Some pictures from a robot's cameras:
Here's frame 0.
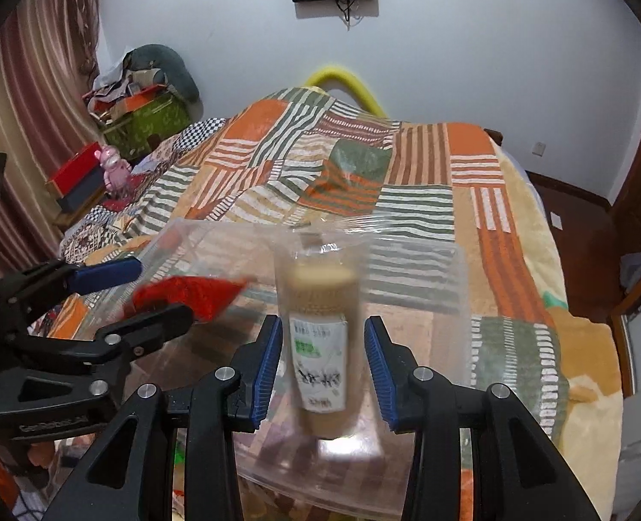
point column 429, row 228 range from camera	33.1 centimeters
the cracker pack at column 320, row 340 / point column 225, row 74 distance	166.0 centimeters
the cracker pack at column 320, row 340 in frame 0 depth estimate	9.8 centimeters
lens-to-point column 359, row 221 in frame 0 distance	37.0 centimeters
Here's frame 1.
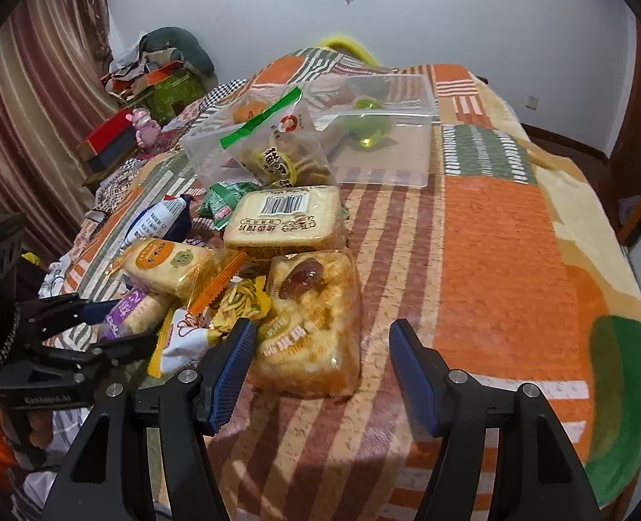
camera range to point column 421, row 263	15.7 centimeters
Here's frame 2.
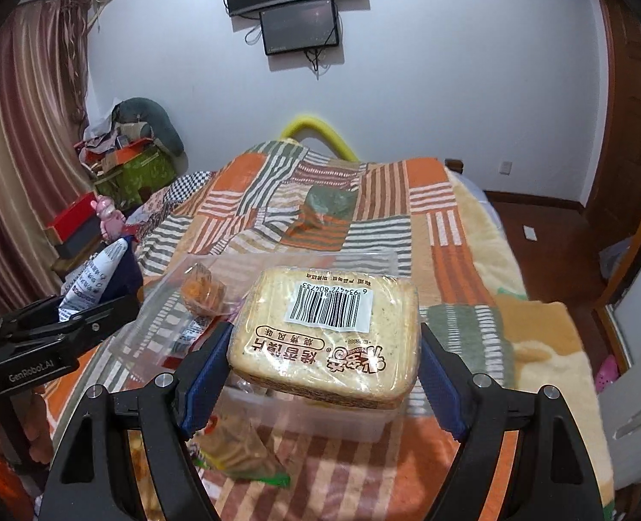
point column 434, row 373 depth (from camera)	8.1 centimeters
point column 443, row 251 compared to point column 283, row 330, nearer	point column 283, row 330
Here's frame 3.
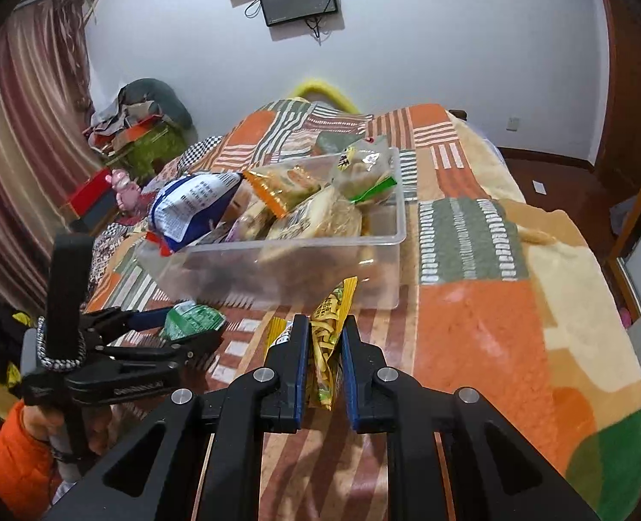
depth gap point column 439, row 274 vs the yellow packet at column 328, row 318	8.5 centimeters
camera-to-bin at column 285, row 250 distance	17.0 centimeters
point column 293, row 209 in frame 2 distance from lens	53.6 centimeters
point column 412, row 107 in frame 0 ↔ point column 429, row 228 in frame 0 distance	119.2 centimeters
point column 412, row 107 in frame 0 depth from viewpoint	117.6 centimeters
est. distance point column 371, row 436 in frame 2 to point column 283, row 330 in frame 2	13.7 centimeters
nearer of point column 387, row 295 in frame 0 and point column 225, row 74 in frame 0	point column 387, row 295 in frame 0
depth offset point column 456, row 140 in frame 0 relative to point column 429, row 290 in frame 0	24.4 centimeters
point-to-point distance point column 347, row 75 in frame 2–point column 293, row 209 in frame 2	108.1 centimeters
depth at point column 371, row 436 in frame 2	16.5 centimeters
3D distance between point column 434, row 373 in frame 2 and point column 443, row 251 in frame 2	34.2 centimeters
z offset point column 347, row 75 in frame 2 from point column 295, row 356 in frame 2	105.4 centimeters
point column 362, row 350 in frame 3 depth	9.3 centimeters
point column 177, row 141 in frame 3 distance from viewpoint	148.7 centimeters
